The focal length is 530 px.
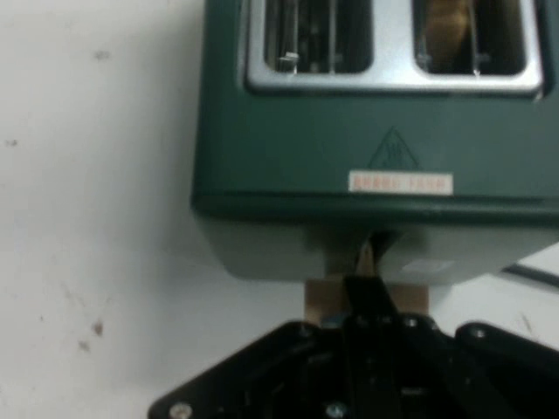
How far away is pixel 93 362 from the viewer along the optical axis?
11.82 inches

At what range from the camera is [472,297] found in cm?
30.6

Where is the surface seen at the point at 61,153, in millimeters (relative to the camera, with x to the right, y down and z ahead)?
(-136, -35, 331)

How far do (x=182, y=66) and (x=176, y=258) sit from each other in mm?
125

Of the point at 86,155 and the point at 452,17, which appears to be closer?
the point at 452,17

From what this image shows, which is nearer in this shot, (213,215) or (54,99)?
(213,215)

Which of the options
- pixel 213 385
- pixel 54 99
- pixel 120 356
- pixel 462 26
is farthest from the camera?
pixel 54 99

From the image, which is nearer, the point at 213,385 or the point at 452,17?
the point at 213,385

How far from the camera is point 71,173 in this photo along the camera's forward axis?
32.8 centimetres

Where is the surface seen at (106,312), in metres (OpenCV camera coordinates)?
(-0.100, 0.060, 0.307)

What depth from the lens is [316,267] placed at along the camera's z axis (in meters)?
0.25

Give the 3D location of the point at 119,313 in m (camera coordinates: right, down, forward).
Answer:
(-0.093, 0.061, 0.307)

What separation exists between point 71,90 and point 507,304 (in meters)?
0.30

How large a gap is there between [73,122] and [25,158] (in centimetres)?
3.6

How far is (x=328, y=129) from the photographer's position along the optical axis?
0.546ft

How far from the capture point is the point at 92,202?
12.71 inches

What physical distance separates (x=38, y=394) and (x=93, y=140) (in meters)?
0.15

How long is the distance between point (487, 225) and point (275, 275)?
14.1cm

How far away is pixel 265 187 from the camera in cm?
16.3

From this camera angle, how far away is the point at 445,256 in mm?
211

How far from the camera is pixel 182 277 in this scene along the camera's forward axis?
0.31 metres

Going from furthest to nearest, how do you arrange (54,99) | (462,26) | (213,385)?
1. (54,99)
2. (462,26)
3. (213,385)
